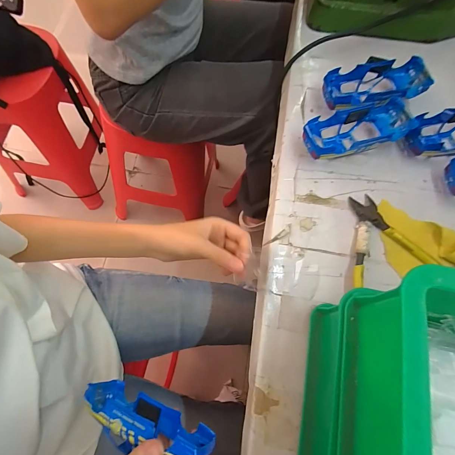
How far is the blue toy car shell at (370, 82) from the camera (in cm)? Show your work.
Endpoints: (321, 88), (429, 72)
Real span ≈ 15.0 cm
Span in the image = sqrt((429 - 321)^2 + (88 - 72)^2) = 109 px
Focal length ≈ 270 px
Distance from the camera = focal length * real span / span in the image = 270 * 15.0 / 109 = 37.2 cm
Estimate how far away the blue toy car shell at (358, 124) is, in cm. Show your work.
Endpoints: (303, 142), (410, 116)
Real span ≈ 14.4 cm
Span in the image = sqrt((410 - 303)^2 + (142 - 116)^2) = 110 px
Distance from the camera = focal length * real span / span in the image = 270 * 14.4 / 110 = 35.3 cm
